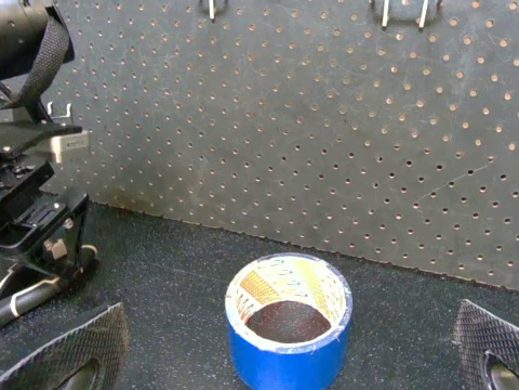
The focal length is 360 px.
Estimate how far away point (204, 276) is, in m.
0.33
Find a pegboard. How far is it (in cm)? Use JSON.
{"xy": [425, 150], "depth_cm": 31.2}
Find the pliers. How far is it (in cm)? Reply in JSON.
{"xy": [26, 287], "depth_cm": 31.2}
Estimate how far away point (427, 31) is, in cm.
28.1
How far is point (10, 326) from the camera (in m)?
0.28
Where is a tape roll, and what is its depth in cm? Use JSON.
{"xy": [288, 299], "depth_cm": 29.1}
